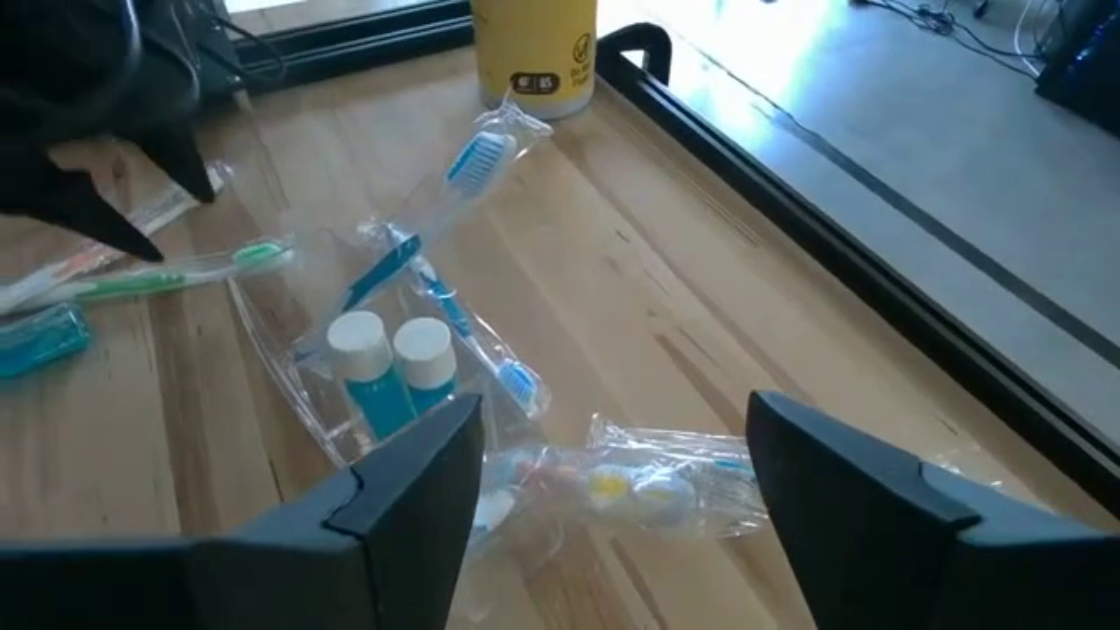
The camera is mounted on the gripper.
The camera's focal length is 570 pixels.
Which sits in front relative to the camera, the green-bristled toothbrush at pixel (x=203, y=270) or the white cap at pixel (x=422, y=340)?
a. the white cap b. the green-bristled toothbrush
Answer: a. the white cap
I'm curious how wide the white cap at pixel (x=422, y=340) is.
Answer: 20mm
